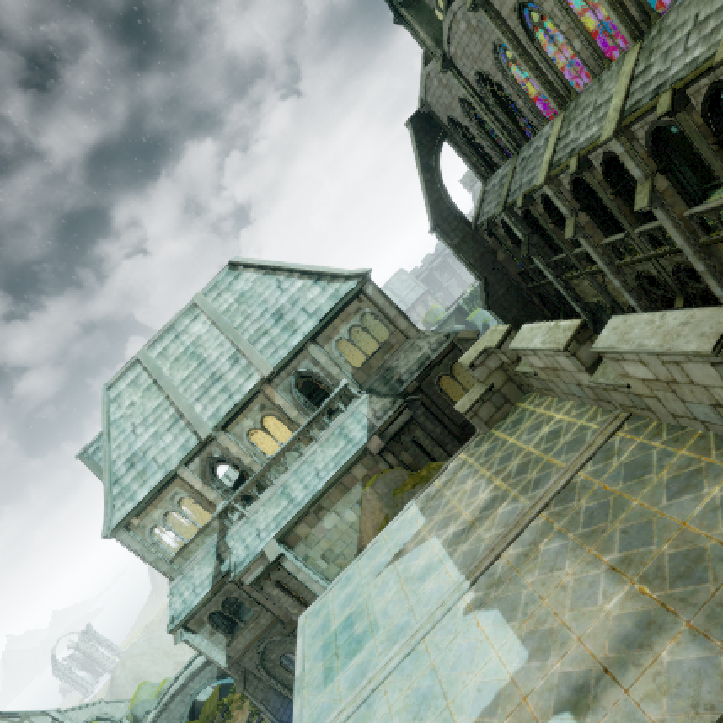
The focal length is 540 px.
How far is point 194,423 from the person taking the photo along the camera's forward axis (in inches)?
1141

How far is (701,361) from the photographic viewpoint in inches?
236

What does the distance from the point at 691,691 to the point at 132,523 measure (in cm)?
2868

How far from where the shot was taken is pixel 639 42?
19498mm

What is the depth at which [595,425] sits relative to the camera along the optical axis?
9753 millimetres

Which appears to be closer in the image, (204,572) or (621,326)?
(621,326)

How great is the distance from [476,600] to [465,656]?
104 centimetres

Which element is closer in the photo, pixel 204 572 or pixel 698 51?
pixel 698 51

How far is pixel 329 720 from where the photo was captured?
9091 mm

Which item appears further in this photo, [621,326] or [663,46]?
[663,46]

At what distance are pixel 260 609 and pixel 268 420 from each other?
15.8 m

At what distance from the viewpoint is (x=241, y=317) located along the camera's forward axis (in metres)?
30.9

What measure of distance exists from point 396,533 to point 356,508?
13.3m

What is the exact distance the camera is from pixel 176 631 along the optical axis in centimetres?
2752

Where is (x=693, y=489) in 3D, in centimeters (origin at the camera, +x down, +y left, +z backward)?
(170, -440, -654)

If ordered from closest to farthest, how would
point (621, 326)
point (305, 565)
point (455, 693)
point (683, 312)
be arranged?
point (683, 312), point (455, 693), point (621, 326), point (305, 565)

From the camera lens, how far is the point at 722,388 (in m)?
6.05

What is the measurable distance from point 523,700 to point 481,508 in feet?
16.1

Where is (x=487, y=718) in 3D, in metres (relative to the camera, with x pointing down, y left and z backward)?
(4.56, -1.60, -6.32)

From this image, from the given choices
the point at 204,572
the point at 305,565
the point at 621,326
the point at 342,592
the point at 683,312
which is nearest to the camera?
the point at 683,312

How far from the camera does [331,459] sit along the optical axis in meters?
26.2

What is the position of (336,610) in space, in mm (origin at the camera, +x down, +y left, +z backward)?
(6037, 590, -12617)

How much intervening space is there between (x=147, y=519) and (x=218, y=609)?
588 cm
